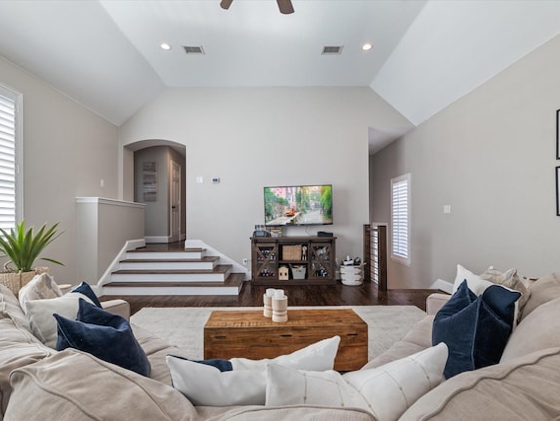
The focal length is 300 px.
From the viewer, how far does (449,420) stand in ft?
1.64

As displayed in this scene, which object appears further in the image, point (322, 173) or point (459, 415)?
point (322, 173)

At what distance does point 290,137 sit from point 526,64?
11.2 feet

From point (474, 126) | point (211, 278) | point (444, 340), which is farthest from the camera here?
point (211, 278)

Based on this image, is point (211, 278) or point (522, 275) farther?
point (211, 278)

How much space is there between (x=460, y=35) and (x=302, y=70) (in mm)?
2315

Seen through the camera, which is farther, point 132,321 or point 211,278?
point 211,278

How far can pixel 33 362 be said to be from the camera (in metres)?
0.73

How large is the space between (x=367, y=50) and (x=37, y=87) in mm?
4579

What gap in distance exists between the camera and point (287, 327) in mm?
2131

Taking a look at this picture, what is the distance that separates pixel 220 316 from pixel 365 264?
3.75 meters

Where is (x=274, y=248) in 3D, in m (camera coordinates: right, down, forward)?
(-0.11, 0.67, 5.12)

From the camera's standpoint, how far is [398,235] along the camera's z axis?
6.19 meters

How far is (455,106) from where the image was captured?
431cm

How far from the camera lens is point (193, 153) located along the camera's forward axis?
18.2 feet

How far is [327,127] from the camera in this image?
561 centimetres

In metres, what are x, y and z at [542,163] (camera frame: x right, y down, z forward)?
(2.58, -0.46, 2.98)

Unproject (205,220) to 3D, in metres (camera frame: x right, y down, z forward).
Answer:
(-1.42, 0.19, 5.57)

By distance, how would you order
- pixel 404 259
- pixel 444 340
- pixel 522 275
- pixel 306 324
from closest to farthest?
pixel 444 340, pixel 306 324, pixel 522 275, pixel 404 259

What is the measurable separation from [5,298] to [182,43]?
397 cm

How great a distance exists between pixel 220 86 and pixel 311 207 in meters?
2.83

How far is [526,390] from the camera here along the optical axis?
1.91ft

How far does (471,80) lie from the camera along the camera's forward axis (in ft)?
12.6
